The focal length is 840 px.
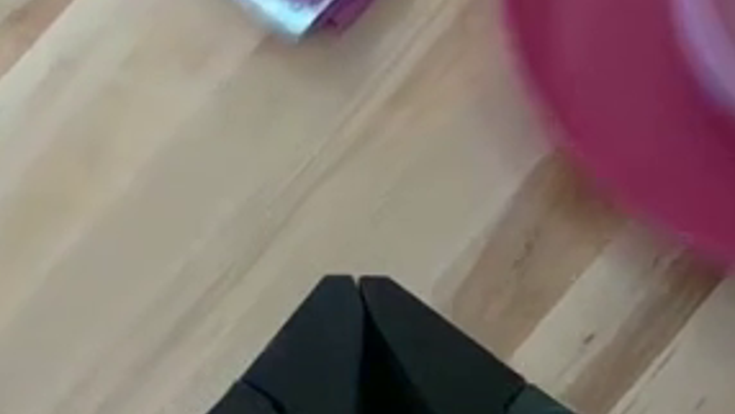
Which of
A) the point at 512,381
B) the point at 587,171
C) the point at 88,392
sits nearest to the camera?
the point at 512,381

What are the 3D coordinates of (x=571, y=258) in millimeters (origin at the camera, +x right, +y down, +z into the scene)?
(88, 22, 372)

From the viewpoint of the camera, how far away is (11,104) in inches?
15.65

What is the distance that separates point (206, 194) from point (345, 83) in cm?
8.3

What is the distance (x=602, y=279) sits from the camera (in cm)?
37.0

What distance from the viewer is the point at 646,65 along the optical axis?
37.6 cm

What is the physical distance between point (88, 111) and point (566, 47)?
8.89 inches

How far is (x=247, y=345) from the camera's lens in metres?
0.373

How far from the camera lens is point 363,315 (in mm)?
92

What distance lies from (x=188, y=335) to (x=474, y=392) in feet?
1.039

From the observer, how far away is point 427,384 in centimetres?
7.6

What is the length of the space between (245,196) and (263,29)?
0.082 m

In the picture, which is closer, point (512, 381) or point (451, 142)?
point (512, 381)

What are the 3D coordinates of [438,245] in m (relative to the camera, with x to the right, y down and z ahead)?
(0.030, 0.017, 0.376)

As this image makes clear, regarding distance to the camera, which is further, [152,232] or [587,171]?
[152,232]

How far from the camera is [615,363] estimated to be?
14.32 inches

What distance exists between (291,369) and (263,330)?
302 mm

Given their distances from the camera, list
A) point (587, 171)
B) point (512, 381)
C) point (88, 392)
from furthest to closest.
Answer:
point (88, 392) > point (587, 171) > point (512, 381)

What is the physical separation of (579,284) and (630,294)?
2.2cm

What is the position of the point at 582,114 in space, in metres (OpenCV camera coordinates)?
(0.091, -0.040, 0.363)

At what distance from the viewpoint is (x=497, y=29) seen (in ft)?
1.285

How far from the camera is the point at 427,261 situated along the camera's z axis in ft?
1.229
